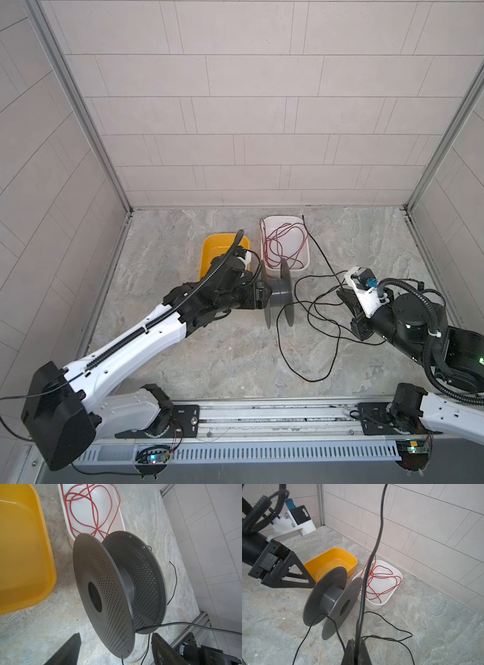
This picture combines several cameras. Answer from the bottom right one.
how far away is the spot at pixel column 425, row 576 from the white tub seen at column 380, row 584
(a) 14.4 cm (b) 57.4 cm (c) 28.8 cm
c
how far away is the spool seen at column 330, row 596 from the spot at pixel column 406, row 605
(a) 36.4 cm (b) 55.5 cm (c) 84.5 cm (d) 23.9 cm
a
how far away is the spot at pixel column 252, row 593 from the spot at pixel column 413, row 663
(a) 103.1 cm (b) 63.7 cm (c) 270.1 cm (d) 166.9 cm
b
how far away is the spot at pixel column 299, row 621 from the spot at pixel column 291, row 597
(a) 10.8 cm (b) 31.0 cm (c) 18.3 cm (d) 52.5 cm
a
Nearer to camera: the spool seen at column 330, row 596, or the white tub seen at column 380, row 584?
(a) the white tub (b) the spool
b
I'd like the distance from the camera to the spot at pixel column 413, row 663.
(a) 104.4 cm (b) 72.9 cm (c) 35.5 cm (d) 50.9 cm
c
